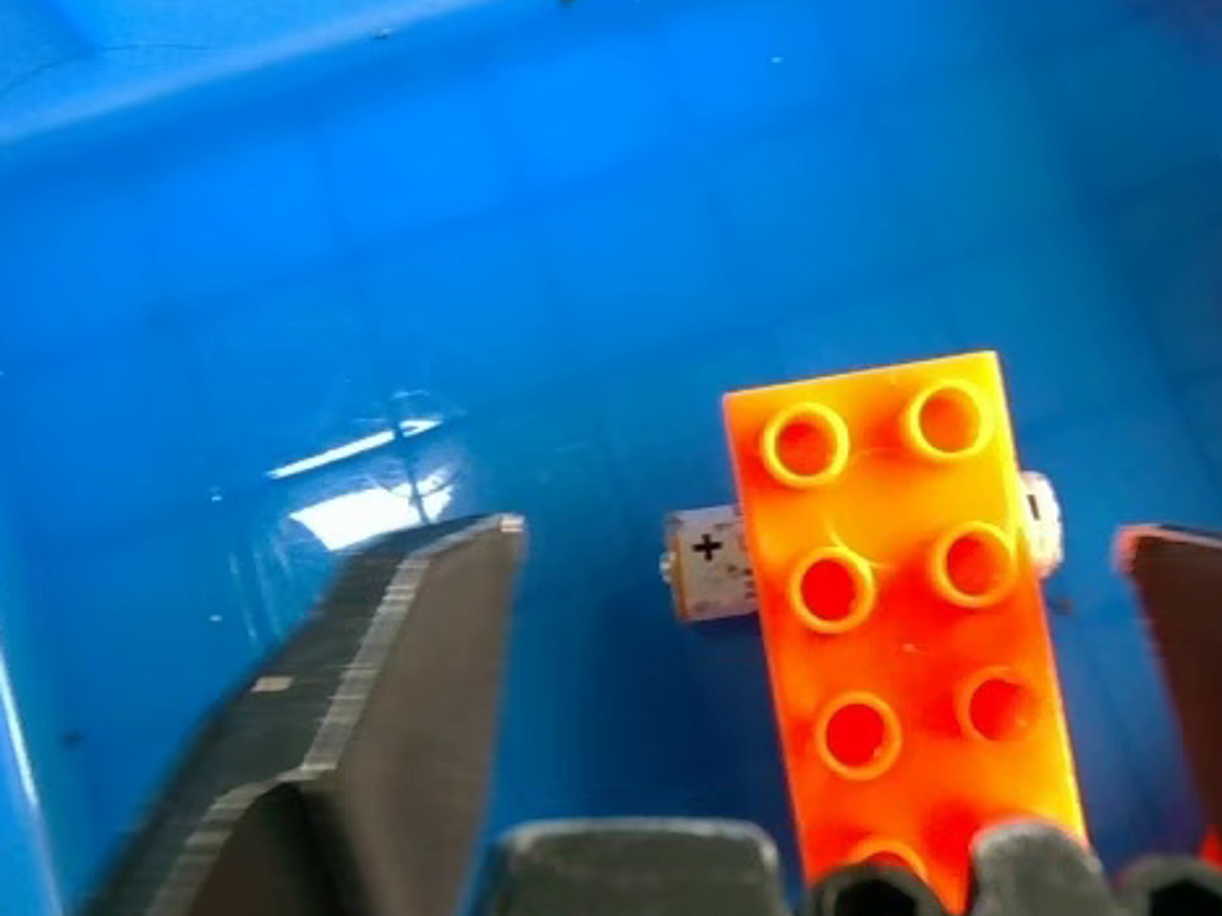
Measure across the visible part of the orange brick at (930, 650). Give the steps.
True span ~ 2.8 cm
Endpoints: (770, 679), (1048, 629)
Apparent span = sqrt((1048 - 770)**2 + (679 - 629)**2) = 282 px
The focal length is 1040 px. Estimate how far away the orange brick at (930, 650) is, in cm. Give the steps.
Distance = focal length * true span / apparent span = 1040 * 2.8 / 282 = 10.3 cm
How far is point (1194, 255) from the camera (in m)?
0.14
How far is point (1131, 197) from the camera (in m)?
0.14
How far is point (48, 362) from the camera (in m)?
0.14
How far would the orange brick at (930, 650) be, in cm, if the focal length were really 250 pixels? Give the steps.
Distance = focal length * true span / apparent span = 250 * 2.8 / 282 = 2.5 cm
